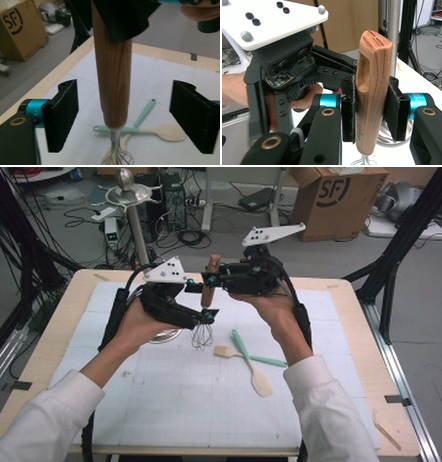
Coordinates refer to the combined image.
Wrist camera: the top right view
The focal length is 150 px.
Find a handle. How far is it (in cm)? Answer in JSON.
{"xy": [372, 69], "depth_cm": 7.6}
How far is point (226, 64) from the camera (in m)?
1.941
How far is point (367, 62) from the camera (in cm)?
8.1
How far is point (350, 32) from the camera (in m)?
2.005
